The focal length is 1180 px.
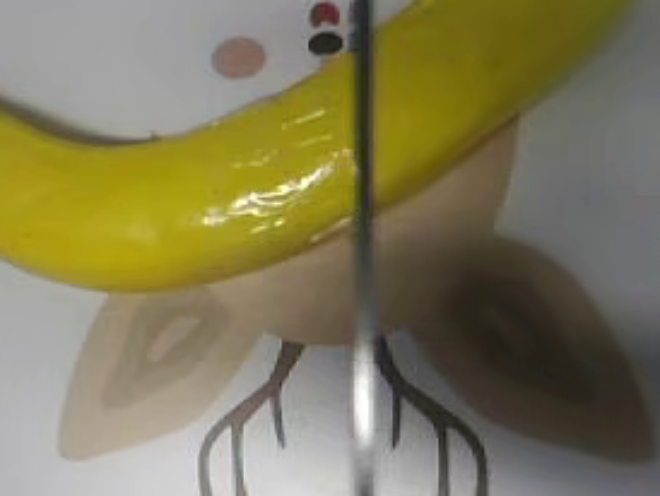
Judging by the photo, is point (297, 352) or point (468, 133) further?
point (297, 352)

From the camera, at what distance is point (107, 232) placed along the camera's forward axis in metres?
0.257

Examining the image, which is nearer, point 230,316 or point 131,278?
point 131,278

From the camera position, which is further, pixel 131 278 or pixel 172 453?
pixel 172 453

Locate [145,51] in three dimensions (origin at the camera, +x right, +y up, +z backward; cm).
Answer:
(-4.6, 4.9, -29.2)

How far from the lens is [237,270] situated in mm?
264

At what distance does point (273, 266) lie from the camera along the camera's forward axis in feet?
0.931

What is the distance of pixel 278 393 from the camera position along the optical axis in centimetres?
28.2

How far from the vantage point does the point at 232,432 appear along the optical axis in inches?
11.14

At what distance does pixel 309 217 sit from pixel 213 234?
2.1 cm

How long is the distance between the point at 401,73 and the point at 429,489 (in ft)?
0.317

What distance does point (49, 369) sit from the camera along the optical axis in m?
0.289

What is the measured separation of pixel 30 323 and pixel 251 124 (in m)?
0.083

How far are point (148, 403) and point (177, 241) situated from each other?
0.051 meters

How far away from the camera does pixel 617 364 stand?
27.4 centimetres

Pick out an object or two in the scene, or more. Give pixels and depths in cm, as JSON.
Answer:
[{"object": "blade", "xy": [362, 347], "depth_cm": 28.0}, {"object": "banana", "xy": [280, 143], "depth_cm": 25.0}]

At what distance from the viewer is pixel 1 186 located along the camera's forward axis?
0.860ft

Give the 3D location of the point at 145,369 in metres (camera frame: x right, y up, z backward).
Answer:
(-0.045, -0.030, -0.286)
